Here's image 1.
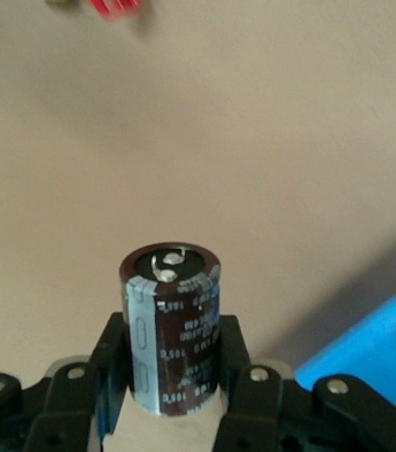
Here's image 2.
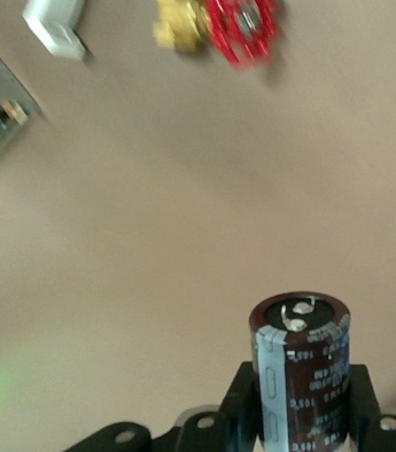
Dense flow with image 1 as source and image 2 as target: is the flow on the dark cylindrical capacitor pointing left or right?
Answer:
right
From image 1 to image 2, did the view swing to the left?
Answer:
yes
